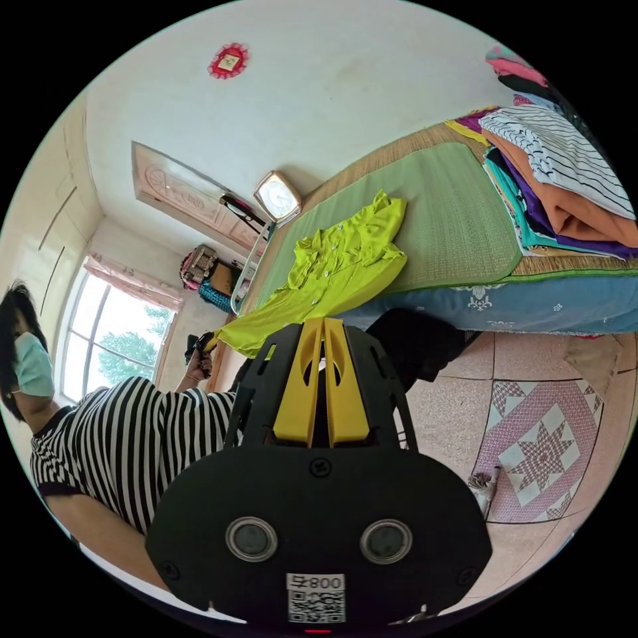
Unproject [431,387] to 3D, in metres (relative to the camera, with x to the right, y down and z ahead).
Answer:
(0.512, 0.296, 0.748)

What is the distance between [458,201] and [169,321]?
12.175 ft

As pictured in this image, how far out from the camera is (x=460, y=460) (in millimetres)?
519

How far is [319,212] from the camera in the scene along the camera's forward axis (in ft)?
3.179

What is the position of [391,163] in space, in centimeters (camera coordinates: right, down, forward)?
(32.9, -75.2, 65.1)

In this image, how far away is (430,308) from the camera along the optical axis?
1.336 feet

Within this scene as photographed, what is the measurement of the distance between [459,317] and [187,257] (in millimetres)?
3133

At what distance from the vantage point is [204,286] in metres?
2.405

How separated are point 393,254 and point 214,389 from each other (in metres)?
3.561

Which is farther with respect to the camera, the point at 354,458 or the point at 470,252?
the point at 470,252

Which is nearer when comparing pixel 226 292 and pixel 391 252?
pixel 391 252

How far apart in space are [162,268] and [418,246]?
3.573m

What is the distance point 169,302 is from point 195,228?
1357 mm

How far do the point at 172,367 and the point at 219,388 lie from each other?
925mm

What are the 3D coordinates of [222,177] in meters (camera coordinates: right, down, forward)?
(-0.828, -1.224, 1.145)

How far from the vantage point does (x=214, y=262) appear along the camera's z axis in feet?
7.842

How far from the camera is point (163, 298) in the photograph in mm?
2367

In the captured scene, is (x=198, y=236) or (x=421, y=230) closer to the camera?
(x=421, y=230)

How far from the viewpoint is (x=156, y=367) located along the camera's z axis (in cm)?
237.2

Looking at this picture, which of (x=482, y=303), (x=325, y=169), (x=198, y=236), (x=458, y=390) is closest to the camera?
(x=482, y=303)

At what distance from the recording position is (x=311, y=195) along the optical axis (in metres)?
1.182

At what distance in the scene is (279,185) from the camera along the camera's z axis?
111.8cm

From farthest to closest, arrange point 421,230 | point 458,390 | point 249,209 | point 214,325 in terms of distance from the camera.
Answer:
point 214,325
point 249,209
point 458,390
point 421,230
